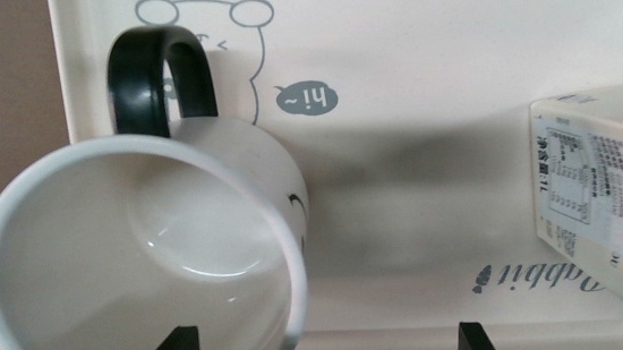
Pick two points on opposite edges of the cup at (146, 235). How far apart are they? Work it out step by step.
Physical size ≈ 8.9 cm
Edges: (43, 158), (294, 347)
Size in pixels = √((294 − 43)² + (347 − 158)²) = 314 px
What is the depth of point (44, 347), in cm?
13.8
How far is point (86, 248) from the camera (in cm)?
16.4
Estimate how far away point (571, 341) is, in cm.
24.2
